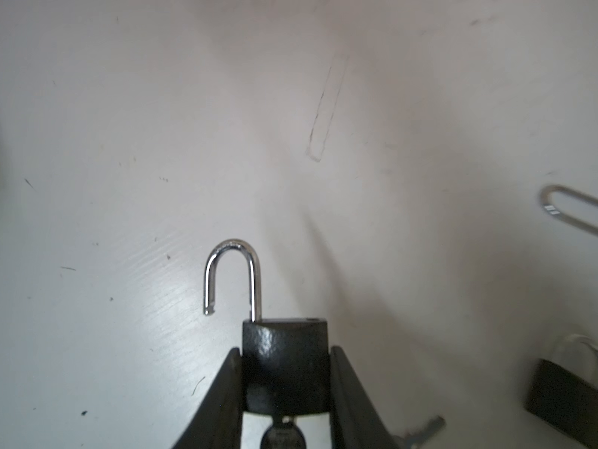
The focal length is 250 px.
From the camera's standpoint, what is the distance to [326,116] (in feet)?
0.626

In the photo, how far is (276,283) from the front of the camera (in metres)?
0.164

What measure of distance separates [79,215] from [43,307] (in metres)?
0.061

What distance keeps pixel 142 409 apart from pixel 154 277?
72 millimetres

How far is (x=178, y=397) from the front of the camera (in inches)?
5.91

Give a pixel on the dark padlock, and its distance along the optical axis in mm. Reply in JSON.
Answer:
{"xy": [284, 373], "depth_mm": 86}

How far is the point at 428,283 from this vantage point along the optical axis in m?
0.164

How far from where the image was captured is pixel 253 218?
6.84 inches

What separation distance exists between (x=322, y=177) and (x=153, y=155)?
12.9cm

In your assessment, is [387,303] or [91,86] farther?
[91,86]

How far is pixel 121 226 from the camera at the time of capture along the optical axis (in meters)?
0.173

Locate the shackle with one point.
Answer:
(233, 268)

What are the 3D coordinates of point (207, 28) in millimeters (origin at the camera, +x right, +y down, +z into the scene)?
(-80, -160, 211)

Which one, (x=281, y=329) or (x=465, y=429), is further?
(x=465, y=429)

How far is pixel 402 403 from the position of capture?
0.490 ft

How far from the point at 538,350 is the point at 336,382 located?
0.150 meters

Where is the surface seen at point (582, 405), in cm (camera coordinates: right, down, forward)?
(14.7, 8.9, 14.0)

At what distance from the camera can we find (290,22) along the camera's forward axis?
0.212 metres

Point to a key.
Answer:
(282,437)

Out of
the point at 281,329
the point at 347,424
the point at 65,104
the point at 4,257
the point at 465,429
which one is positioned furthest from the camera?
the point at 65,104

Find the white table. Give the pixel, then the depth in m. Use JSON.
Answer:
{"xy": [114, 155], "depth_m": 0.186}
